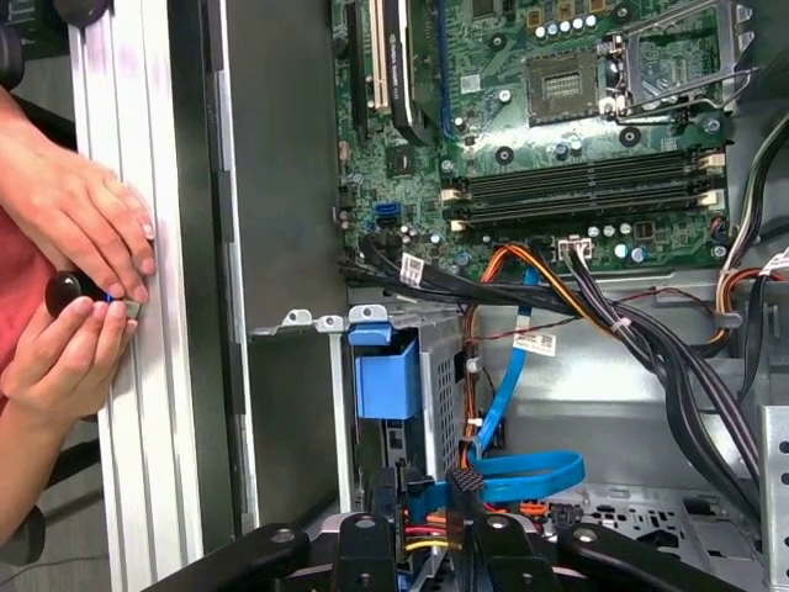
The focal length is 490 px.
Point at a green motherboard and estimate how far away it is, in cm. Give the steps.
Position in the image: (483, 141)
Endpoints: (339, 139), (725, 139)
Apparent size = 725 - 339 = 386 px
Actual size ≈ 24.7 cm
Distance = focal length × actual size / apparent size = 490 × 24.7 / 386 = 31.4 cm
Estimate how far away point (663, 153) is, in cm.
28.5
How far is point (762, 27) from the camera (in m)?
0.239
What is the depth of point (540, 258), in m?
0.276
